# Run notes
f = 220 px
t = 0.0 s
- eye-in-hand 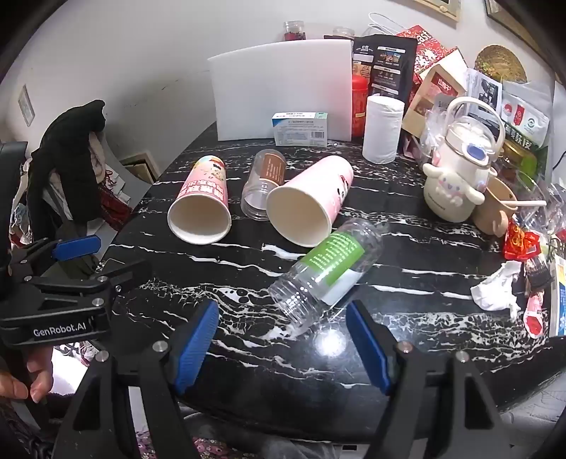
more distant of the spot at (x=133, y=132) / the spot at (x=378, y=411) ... The spot at (x=133, y=132).
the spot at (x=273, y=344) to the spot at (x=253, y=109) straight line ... 51 centimetres.
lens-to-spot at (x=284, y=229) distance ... 29 centimetres.
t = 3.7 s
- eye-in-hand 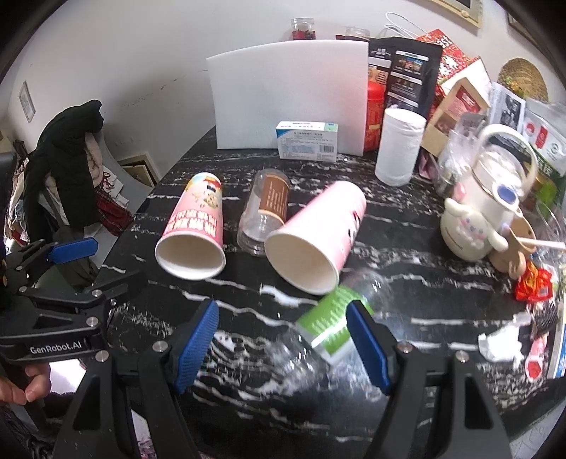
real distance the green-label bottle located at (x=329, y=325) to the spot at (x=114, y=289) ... 17 centimetres.
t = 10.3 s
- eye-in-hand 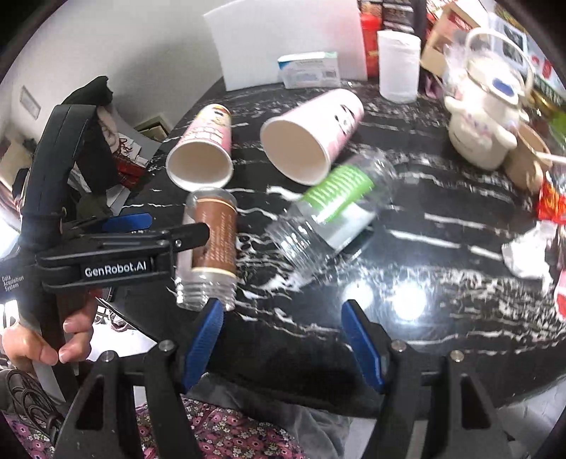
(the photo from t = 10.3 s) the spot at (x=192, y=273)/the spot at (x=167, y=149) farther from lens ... The spot at (x=167, y=149).
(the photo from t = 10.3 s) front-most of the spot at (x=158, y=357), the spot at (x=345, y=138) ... The spot at (x=158, y=357).
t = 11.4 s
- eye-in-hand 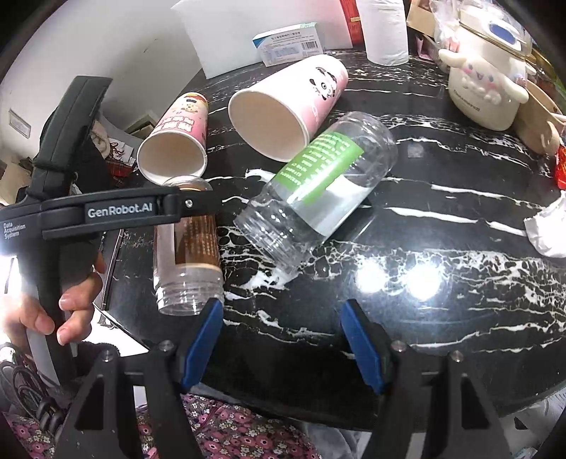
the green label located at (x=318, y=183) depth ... 13 centimetres.
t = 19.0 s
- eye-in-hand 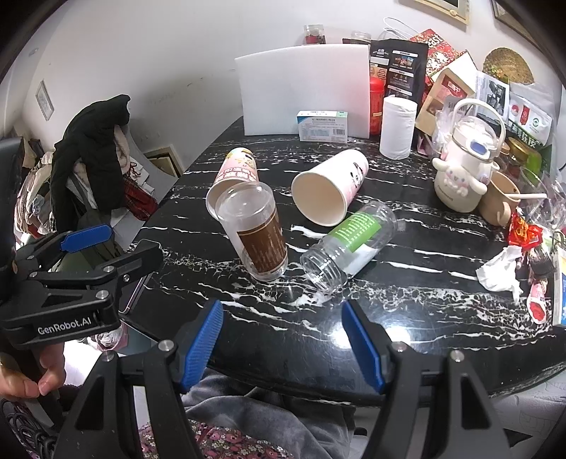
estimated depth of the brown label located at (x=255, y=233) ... 21 centimetres.
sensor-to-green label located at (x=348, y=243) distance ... 23 centimetres.
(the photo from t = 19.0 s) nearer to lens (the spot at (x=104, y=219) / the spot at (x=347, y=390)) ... The spot at (x=347, y=390).
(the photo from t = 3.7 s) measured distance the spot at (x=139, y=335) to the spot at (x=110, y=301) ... 19 centimetres.
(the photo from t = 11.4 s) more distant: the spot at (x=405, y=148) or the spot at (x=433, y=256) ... The spot at (x=405, y=148).
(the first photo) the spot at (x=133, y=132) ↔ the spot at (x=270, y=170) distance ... 95 centimetres.
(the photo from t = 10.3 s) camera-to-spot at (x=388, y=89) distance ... 28 centimetres.
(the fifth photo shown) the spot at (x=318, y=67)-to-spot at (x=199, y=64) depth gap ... 21 centimetres.
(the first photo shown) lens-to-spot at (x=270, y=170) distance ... 31 centimetres.
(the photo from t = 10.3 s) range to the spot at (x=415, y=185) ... 22 centimetres.
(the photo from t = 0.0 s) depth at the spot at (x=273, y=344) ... 22 centimetres.
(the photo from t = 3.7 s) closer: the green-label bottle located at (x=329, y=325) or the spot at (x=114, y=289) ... The spot at (x=114, y=289).
